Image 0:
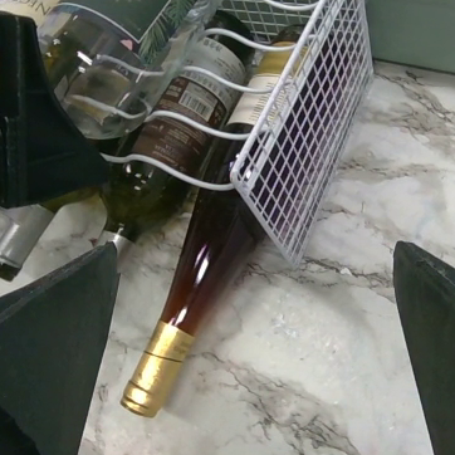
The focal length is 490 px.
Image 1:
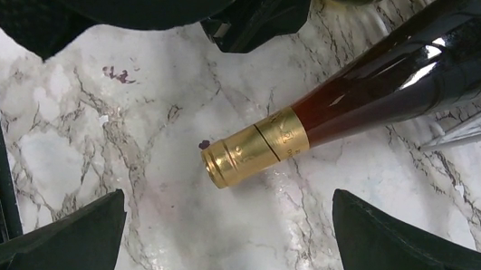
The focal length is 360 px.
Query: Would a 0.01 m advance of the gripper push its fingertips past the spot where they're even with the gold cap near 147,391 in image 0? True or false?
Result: false
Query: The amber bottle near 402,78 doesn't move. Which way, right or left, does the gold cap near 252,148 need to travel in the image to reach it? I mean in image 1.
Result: right
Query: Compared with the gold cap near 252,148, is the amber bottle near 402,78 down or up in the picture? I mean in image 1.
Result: up
